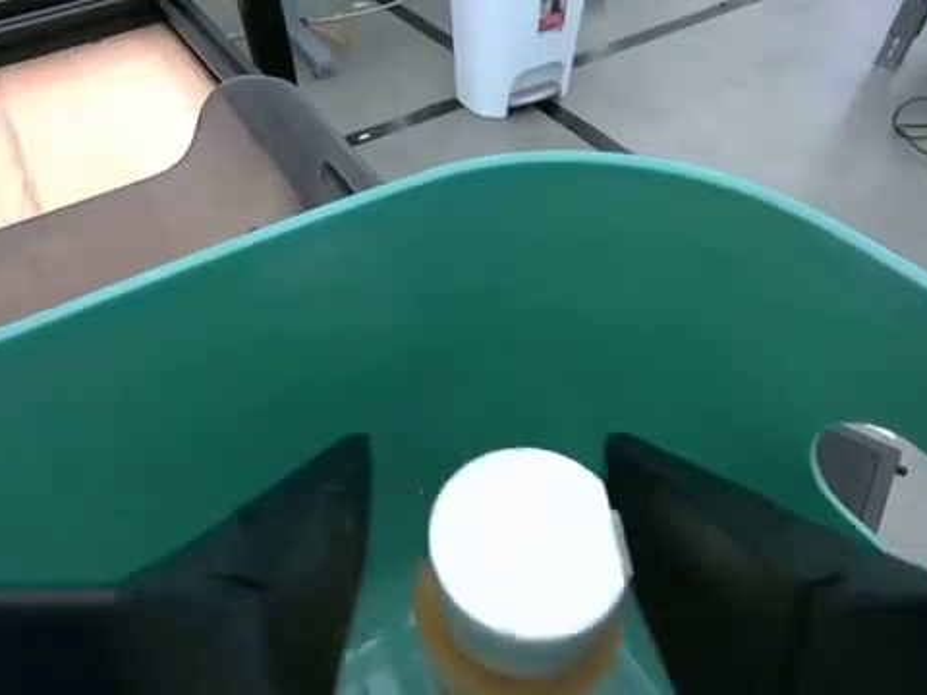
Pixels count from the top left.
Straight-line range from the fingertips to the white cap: 3.5cm.
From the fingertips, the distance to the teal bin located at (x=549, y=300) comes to 3.1cm.
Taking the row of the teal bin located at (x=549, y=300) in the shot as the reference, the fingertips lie below it.
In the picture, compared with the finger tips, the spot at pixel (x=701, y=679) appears lower.
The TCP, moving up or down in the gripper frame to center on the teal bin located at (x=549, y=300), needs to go 2.4cm up.
